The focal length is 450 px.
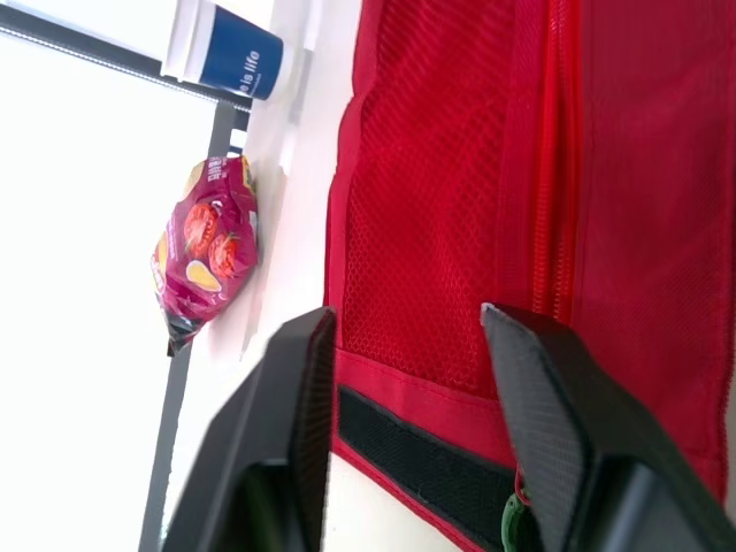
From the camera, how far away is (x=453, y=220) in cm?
12.8

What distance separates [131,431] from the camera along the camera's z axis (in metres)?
0.697

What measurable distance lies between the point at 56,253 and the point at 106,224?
0.255 ft

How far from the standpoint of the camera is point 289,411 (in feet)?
0.210

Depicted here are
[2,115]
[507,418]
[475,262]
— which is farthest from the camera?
[2,115]

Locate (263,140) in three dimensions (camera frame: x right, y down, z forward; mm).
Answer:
(-108, -142, 462)

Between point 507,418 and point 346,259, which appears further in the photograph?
point 346,259

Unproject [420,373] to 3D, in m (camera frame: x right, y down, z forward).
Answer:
(0.015, 0.028, 0.134)

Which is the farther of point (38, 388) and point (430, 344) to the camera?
point (38, 388)

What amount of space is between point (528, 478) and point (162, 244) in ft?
1.520

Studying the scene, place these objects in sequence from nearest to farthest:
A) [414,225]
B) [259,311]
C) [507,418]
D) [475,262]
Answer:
[507,418] → [475,262] → [414,225] → [259,311]

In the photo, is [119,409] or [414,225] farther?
[119,409]

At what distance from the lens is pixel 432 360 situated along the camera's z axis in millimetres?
129

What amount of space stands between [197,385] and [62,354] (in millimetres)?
259

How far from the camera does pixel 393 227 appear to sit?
159 mm

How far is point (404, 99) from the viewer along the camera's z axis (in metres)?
0.165

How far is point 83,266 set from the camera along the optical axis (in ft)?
2.162

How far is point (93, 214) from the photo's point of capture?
659mm

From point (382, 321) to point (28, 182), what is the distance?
0.693 m

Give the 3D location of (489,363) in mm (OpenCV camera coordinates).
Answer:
(29, 20, 109)

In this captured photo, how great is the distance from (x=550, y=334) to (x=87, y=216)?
0.737 m

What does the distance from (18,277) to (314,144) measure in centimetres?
55.9

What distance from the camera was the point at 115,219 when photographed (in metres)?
0.670
